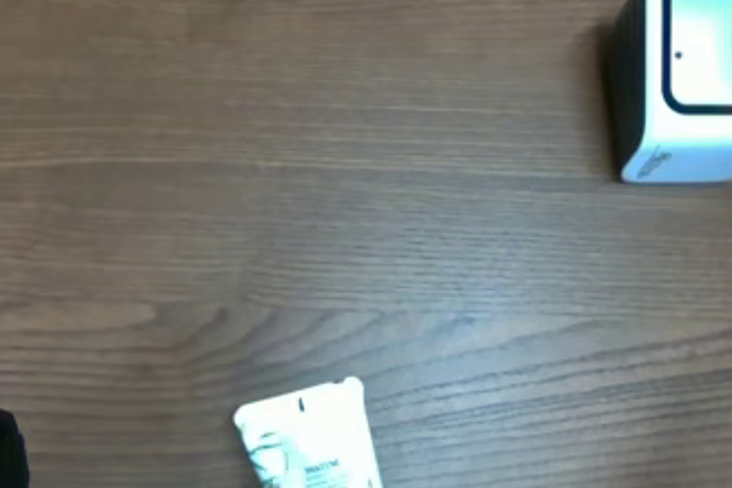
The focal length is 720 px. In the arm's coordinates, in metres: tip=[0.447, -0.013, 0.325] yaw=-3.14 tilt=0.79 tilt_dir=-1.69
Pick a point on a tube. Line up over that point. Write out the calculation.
Tube: pixel (307, 438)
Going straight down, the gripper lands at: (317, 443)
Error right in the picture: about -0.005 m
Error up in the picture: about 0.003 m
Picture right, in the arm's axes = (cos(yaw), sin(yaw)) = (cos(-3.14), sin(-3.14)) = (-1.000, -0.002)
Picture up, in the arm's axes = (-sin(yaw), cos(yaw)) = (0.002, -1.000)
Move = error right * picture right + error up * picture up = -0.005 * (-1.000, -0.002) + 0.003 * (0.002, -1.000) = (0.005, -0.003) m
New position = tip + move = (0.447, -0.013) + (0.005, -0.003) = (0.452, -0.016) m
Length of the move = sqrt(0.005^2 + (-0.003)^2) = 0.006 m
Lined up already (within 0.02 m)? 0.006 < 0.02, so yes
